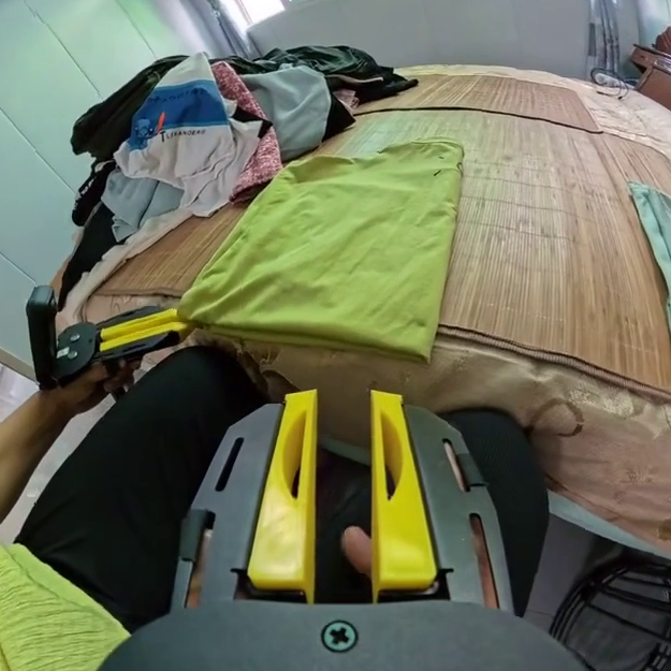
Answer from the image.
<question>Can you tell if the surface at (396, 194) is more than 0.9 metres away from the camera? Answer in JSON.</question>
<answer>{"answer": false}</answer>
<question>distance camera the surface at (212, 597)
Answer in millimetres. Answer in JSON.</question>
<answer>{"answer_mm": 44}</answer>
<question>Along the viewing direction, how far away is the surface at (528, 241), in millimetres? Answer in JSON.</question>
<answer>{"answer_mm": 327}</answer>
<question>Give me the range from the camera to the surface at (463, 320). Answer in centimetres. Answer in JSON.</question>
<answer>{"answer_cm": 27.7}</answer>
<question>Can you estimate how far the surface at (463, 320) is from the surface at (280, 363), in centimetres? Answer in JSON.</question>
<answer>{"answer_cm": 21.5}</answer>
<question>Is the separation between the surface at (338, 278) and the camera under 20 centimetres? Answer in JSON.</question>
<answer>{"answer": false}</answer>
